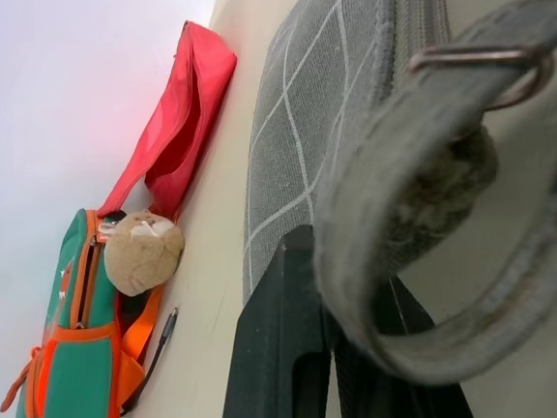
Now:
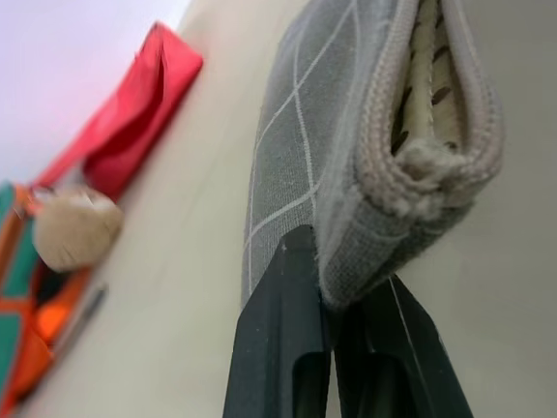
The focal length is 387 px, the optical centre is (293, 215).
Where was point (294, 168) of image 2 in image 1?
moved
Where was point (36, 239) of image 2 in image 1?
[108, 271]
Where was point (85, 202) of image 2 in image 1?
[145, 231]
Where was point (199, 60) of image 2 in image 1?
[232, 59]
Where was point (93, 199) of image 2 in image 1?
[153, 225]
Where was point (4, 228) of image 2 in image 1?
[81, 263]
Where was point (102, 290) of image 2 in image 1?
[176, 309]
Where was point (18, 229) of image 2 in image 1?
[94, 262]
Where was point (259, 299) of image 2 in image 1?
on the gripper
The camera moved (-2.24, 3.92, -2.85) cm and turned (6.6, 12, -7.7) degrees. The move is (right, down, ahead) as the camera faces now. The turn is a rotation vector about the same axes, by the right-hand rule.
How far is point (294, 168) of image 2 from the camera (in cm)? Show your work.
Same point in image 1: it moved, so can't triangulate
Depth by eye ≈ 11.9 cm
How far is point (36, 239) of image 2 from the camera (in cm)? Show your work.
Same point in image 1: (108, 271)
Lens distortion: small
Corrected for the turn = (108, 271) rotated by (-6.6, -12, 7.7) degrees = (-21, 293)
Disparity in x = -21 − 36 = -57 px
Pixels from centre = -21 − 293 = -314 px
Depth = (focal length × move right − pixels from centre × move ahead) / disparity = (387 × (-2.24) − (-314) × (-2.85)) / (-57) = (-866.88 − 894.9) / (-57) = -1761.78 / (-57) = 30.9 cm
